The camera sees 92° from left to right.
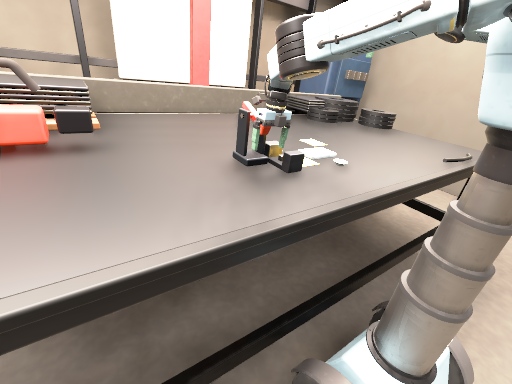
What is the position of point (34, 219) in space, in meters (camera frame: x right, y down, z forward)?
(-0.445, 0.055, 0.498)

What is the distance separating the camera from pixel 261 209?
0.634m

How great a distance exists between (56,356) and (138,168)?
2.823 ft

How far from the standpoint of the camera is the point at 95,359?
985 mm

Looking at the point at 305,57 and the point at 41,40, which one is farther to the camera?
the point at 41,40

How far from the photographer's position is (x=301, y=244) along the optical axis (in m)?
1.803

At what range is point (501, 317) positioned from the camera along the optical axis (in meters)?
1.403

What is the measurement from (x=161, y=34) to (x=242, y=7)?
42.86 inches

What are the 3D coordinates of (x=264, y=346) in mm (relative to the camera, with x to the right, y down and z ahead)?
(30, 538, 863)

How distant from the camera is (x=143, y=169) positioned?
775mm

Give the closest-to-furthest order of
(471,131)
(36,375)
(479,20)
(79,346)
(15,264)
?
(479,20), (15,264), (36,375), (79,346), (471,131)

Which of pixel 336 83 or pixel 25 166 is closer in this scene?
pixel 25 166

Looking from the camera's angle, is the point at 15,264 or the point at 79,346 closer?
the point at 15,264

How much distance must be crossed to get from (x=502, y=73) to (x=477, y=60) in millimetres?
3190

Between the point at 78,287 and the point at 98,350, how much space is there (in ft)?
3.109

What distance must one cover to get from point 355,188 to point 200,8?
292.2 centimetres

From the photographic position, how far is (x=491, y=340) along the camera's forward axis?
1262 mm

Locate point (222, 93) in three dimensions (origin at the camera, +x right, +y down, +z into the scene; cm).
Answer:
(-23.8, -69.9, 175.7)

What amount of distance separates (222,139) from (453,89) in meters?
3.072

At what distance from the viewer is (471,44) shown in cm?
265.0

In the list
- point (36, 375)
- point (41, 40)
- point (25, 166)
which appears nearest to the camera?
point (25, 166)

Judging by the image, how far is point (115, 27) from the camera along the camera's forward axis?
247.4cm

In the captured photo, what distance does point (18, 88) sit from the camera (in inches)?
37.27
